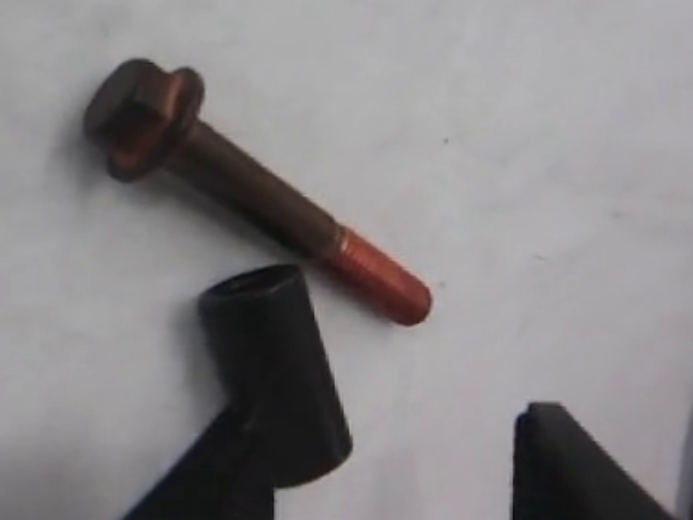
Distance from the point at (668, 182) to the point at (598, 482)?
[1] 0.149 m
[2] 0.069 m
[3] 0.032 m
[4] 0.015 m
-> [1] 0.149 m
Quick sanity check: the point at (41, 201) more than 0.2 m out from the camera?
[1] Yes
[2] No
-> [2] No
Tell me which of the point at (464, 383) and the point at (668, 182) sits nearer to the lens.
[1] the point at (668, 182)
[2] the point at (464, 383)
-> [2] the point at (464, 383)
Work out how far the point at (208, 364) is from the camera's viewpoint.
[1] 0.161 m
[2] 0.282 m
[3] 0.494 m
-> [1] 0.161 m
Need the farther of the point at (454, 239) and the point at (598, 482) from the camera.
[1] the point at (454, 239)
[2] the point at (598, 482)
-> [1] the point at (454, 239)
Find the distance between the point at (682, 127) and the camera.
[1] 0.234 m
[2] 0.150 m
[3] 0.096 m
[4] 0.366 m
-> [1] 0.234 m
